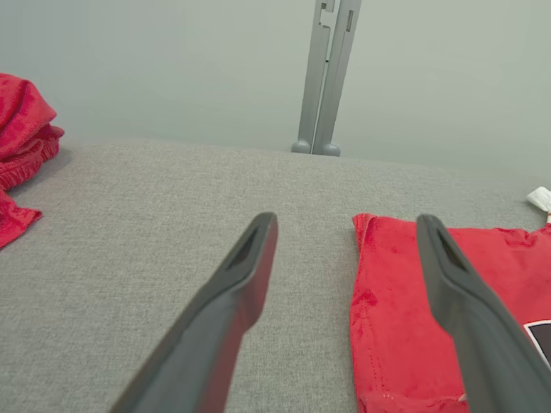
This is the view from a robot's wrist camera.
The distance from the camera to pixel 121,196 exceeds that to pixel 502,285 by 7.8 cm.
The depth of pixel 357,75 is 65.7 cm.
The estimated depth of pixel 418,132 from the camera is 72.6 cm.
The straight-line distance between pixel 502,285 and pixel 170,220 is 27.2 cm.
